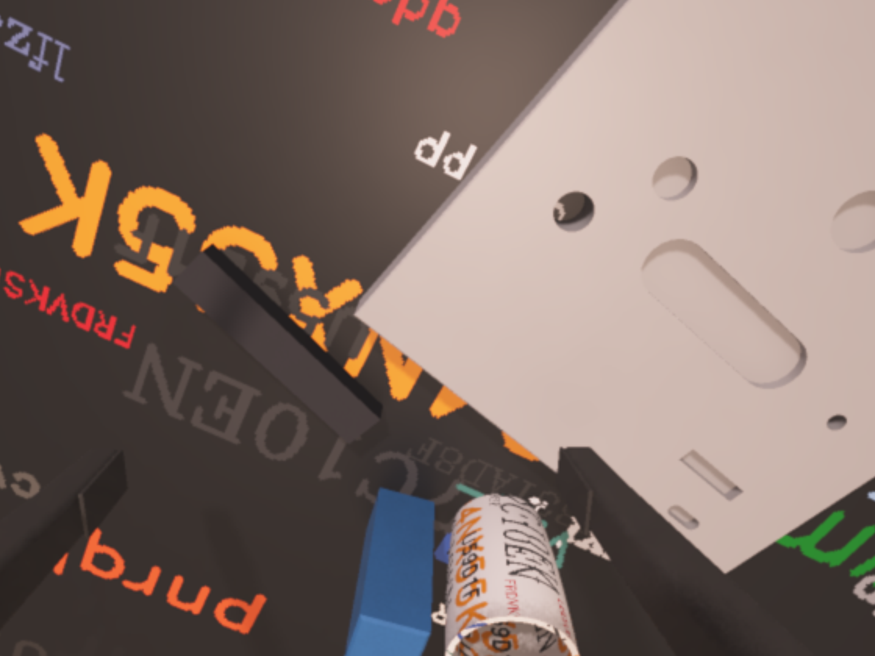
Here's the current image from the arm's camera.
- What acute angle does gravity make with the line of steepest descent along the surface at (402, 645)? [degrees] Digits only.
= 90
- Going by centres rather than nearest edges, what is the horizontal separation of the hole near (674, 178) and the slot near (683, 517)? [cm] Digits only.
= 9.7
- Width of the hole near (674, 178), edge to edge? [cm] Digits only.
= 1.0
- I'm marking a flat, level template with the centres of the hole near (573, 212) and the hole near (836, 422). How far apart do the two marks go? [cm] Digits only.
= 9.1
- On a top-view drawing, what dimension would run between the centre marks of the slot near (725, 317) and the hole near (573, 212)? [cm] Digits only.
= 4.7
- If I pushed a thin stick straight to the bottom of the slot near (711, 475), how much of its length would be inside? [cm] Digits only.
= 0.3
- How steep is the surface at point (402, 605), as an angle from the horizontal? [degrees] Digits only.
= 90
